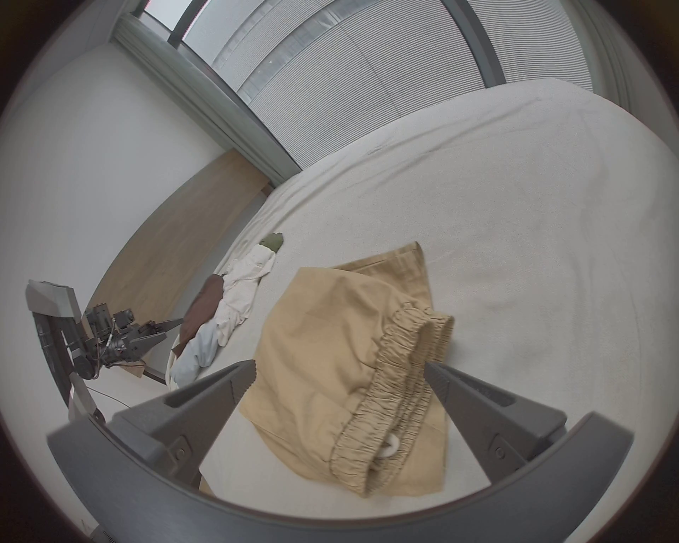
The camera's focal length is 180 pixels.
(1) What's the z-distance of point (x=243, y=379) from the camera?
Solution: 0.08 m.
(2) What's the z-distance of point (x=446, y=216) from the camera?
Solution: 0.23 m.
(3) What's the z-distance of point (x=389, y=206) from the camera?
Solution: 0.31 m.
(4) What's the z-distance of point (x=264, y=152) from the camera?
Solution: 1.09 m.
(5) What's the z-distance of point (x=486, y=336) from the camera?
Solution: 0.13 m.
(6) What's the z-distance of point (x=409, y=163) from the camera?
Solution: 0.37 m.
